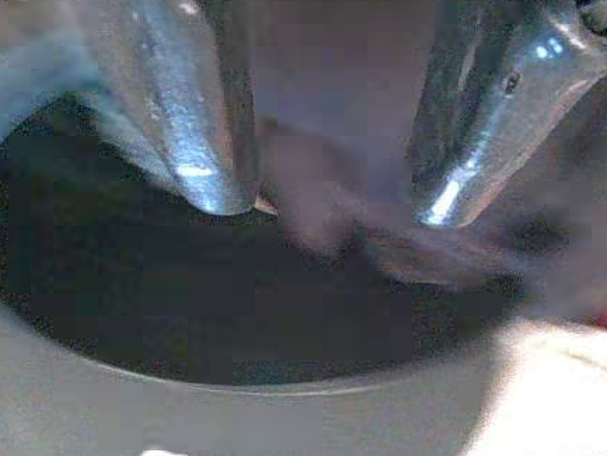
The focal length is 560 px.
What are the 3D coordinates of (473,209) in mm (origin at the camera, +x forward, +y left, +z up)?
(91, -28, 3)

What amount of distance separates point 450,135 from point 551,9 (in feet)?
0.075

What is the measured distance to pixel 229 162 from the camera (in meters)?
0.082

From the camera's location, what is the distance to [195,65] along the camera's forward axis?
6.4 cm

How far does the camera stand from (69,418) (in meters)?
0.397

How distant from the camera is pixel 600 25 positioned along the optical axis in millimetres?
59

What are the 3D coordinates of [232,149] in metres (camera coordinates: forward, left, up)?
(0.080, 0.010, 0.011)

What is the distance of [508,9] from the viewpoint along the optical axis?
0.065 m

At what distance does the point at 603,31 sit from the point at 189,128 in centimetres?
4.9

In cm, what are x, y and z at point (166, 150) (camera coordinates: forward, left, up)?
(7.7, 1.9, 1.0)

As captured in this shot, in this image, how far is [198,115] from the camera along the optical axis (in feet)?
0.230

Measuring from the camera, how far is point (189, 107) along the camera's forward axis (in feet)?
0.226

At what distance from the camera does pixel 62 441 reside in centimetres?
39.7

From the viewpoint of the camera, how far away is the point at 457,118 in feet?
0.253
